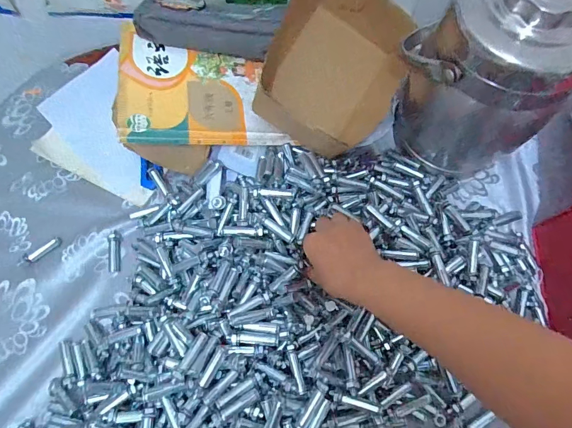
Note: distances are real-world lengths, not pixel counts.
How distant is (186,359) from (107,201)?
24.4 centimetres

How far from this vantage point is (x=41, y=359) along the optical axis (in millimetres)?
440

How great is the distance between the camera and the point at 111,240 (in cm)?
47.9

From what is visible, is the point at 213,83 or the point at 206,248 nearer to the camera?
the point at 206,248

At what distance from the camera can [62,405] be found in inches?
16.14

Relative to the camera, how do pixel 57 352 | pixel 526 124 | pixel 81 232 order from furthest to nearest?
pixel 81 232
pixel 57 352
pixel 526 124

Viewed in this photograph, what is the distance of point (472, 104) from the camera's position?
374 millimetres

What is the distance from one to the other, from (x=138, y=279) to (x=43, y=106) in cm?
32.4

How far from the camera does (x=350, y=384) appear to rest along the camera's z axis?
381 mm

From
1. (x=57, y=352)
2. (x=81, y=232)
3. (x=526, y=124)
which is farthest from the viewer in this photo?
(x=81, y=232)

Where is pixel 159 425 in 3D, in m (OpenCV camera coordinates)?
(-0.129, 0.216, 0.378)

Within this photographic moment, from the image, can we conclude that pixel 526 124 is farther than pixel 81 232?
No

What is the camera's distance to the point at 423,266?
445 mm

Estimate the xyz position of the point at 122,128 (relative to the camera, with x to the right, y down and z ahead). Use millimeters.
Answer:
(-196, -103, 443)

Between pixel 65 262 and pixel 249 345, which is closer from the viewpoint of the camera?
pixel 249 345

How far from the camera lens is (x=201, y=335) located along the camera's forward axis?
0.40 metres

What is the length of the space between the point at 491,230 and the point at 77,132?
1.886 ft

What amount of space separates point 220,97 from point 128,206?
192mm

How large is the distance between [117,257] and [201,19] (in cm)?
32.7

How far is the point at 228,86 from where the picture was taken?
0.50 m

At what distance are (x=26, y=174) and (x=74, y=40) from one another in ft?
0.79

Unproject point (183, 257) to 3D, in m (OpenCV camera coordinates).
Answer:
(-0.124, 0.052, 0.449)

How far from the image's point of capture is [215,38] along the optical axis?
19.39 inches
